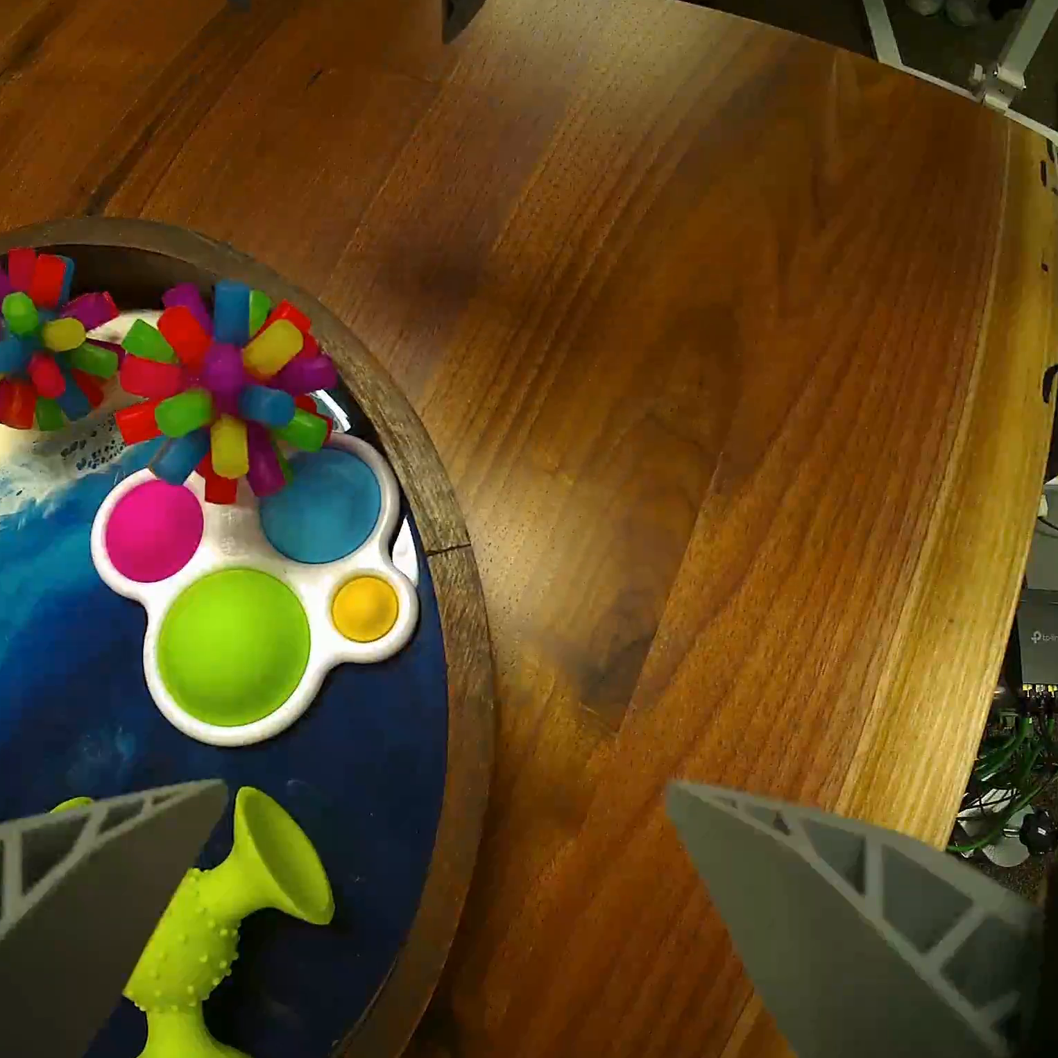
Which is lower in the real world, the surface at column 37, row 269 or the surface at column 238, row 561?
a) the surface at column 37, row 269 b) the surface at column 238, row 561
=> b
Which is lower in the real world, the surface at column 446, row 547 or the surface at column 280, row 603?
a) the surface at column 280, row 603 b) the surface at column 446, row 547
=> a
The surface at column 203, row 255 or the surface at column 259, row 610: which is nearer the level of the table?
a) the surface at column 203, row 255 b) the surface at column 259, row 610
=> b
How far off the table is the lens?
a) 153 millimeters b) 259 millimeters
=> b
